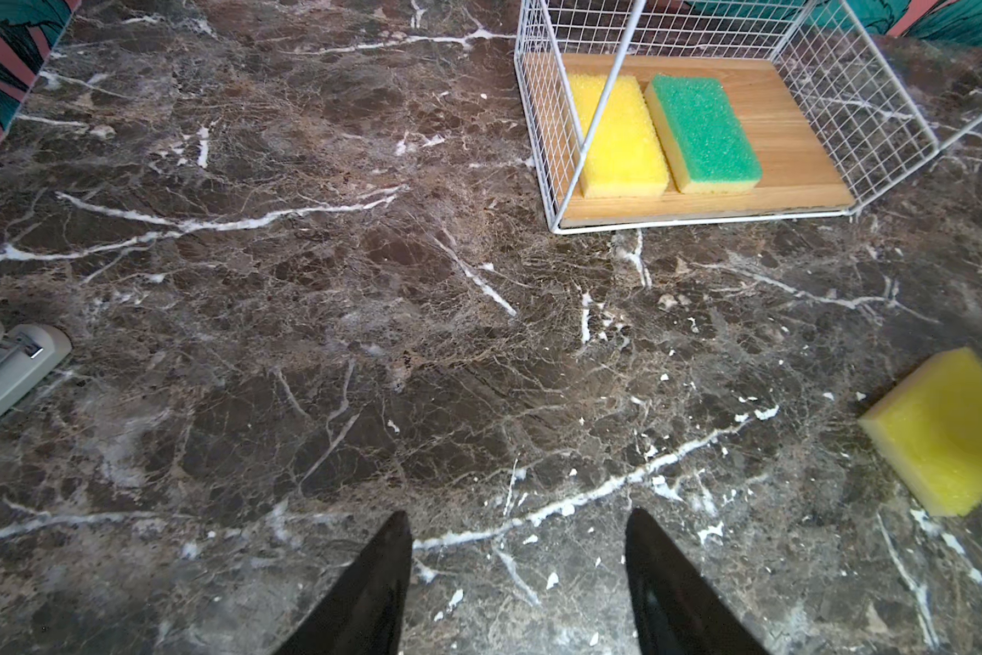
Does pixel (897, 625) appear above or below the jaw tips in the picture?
Pixel (897, 625) appears below the jaw tips in the picture.
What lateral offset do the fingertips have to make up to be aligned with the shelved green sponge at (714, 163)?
17.4 centimetres right.
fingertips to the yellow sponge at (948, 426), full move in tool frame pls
Move 31.1 centimetres right, 9.5 centimetres down and 13.7 centimetres forward.
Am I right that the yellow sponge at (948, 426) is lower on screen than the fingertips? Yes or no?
No.
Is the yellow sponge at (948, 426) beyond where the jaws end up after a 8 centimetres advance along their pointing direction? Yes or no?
Yes
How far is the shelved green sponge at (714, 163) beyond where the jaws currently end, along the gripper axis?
27.3 centimetres forward.
